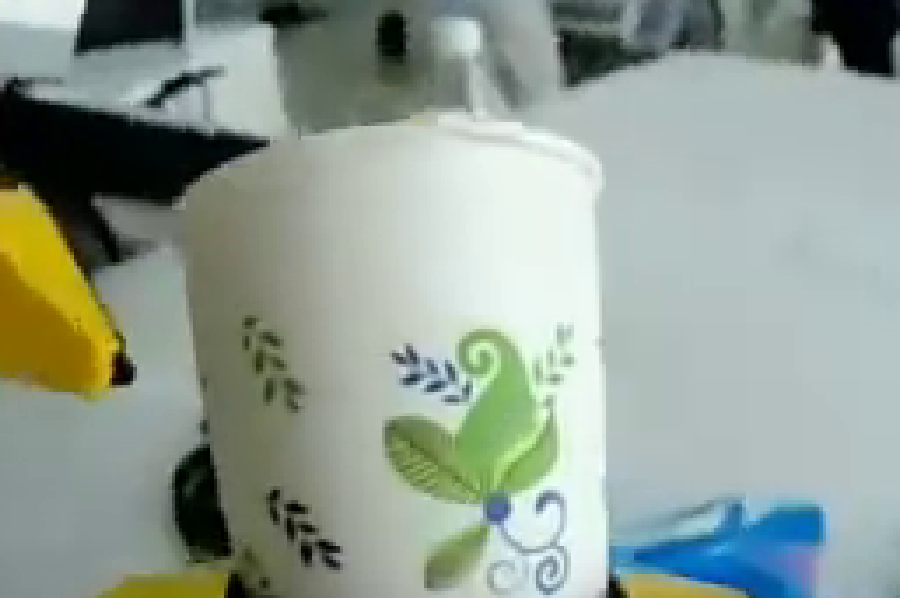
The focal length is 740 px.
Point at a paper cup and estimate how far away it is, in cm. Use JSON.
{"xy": [390, 281], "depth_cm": 8.5}
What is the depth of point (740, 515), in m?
0.27
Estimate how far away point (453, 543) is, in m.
0.08
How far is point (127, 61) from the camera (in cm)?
66.8
